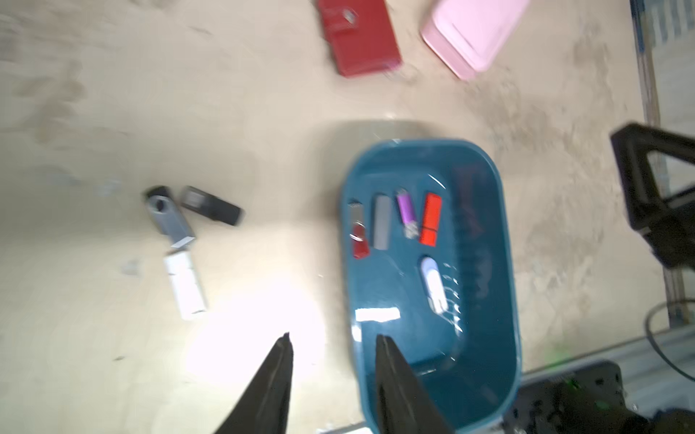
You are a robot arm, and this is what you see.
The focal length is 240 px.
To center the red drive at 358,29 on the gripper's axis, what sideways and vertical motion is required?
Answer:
2 cm to the right and 13 cm up, roughly.
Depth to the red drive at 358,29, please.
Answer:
Roughly 25 cm.
